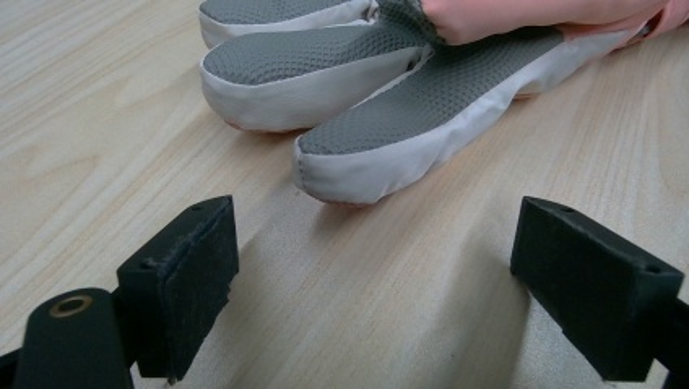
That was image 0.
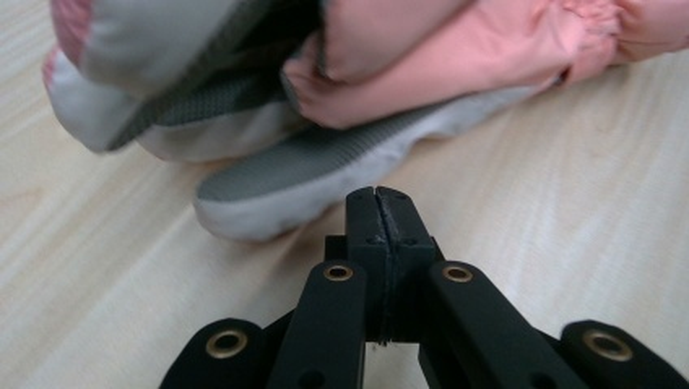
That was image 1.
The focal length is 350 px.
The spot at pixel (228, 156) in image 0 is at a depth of 0.121 m.
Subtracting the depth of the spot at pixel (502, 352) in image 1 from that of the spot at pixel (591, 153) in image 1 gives 0.093 m.
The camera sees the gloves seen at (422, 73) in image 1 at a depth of 0.102 m.
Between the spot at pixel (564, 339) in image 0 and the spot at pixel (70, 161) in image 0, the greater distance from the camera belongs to the spot at pixel (70, 161) in image 0.
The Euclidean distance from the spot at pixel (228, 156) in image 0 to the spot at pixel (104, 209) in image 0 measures 0.042 m.
